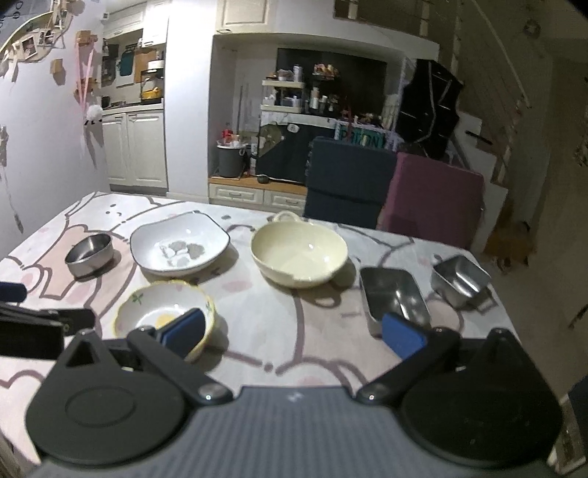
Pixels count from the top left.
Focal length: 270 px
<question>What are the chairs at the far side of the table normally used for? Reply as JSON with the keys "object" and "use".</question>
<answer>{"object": "chair", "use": "sitting on"}</answer>
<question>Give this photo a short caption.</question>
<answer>Robot gripper over a dining table</answer>
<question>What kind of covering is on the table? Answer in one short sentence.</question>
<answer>The table has a pale cloth with a dark branching and leaf pattern.</answer>
<question>How far apart are the surface at column 244, row 133 and the point at column 394, row 296 in real space, point to point, in feet? Round it. Use a full sentence.</question>
<answer>The vector from the surface at column 244, row 133 to the point at column 394, row 296 has a length of 7 ft.</answer>
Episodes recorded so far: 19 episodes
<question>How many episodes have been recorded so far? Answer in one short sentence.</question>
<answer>So far, 19 episodes have been recorded.</answer>
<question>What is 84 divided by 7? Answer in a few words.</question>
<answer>It is 12</answer>
